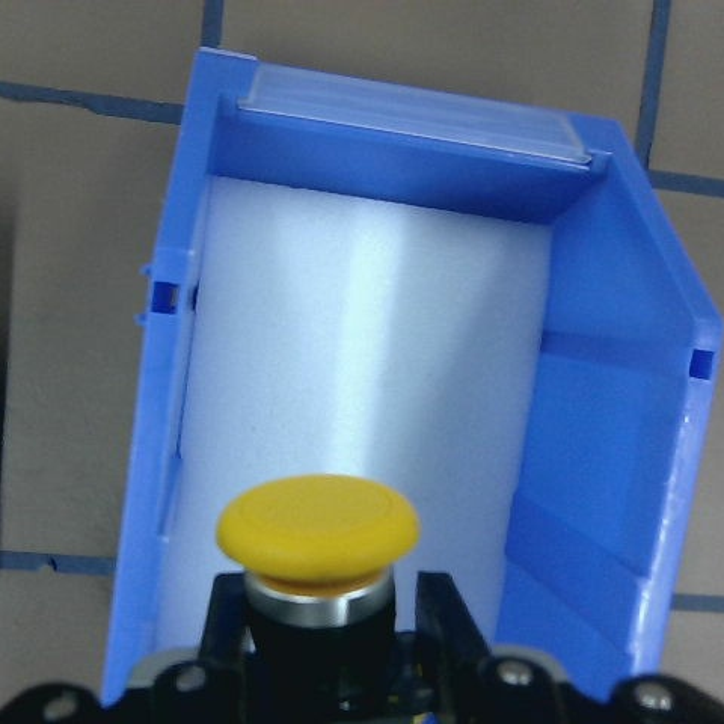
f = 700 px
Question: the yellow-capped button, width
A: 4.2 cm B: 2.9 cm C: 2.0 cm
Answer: A

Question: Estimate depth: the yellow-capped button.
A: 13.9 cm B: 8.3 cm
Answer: A

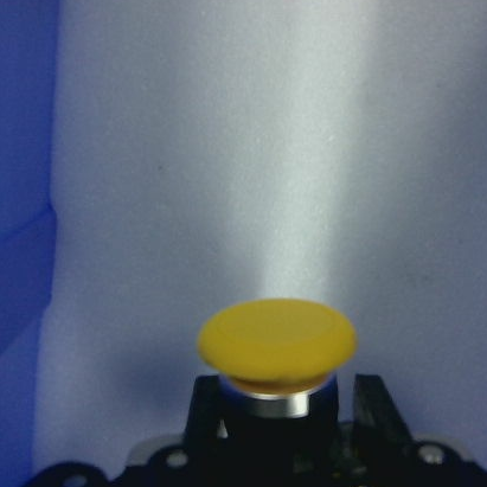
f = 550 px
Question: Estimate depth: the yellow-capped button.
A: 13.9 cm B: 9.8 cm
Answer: A

